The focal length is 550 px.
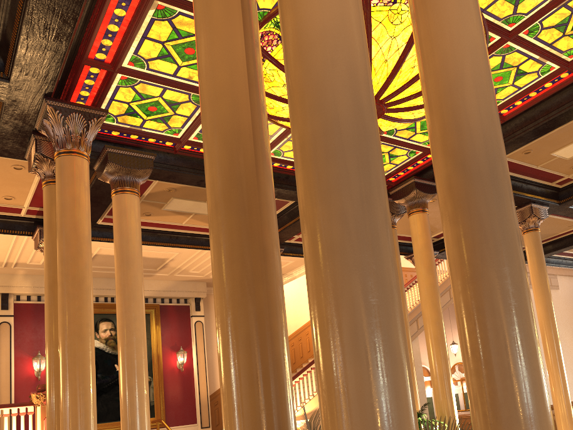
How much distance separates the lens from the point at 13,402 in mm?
13012

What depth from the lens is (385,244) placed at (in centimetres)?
197

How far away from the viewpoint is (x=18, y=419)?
1300cm

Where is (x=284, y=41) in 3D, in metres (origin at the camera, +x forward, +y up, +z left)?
(2.36, 0.69, 0.01)

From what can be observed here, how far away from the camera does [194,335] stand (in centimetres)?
1588

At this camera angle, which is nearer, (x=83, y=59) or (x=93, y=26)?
(x=93, y=26)

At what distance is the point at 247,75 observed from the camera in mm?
3017

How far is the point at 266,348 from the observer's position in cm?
251

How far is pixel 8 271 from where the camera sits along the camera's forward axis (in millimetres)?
13628

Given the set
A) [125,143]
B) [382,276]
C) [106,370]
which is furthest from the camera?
[106,370]

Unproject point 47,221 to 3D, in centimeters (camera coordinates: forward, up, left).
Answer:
(709, -11, 291)

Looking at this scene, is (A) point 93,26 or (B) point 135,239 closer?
(A) point 93,26

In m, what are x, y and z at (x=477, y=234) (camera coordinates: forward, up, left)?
(2.41, -0.08, -0.86)

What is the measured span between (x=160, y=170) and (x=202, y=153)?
674 mm

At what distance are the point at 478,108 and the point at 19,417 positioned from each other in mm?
13728

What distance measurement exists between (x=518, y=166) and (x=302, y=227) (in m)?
9.19

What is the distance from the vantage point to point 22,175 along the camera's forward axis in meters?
8.90

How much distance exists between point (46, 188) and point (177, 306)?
927 centimetres

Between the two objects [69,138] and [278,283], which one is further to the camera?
[69,138]

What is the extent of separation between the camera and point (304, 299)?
737 inches

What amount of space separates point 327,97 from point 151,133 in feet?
20.4

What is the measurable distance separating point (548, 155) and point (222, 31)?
8.46 metres

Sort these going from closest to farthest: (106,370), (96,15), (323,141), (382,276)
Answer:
(382,276) → (323,141) → (96,15) → (106,370)
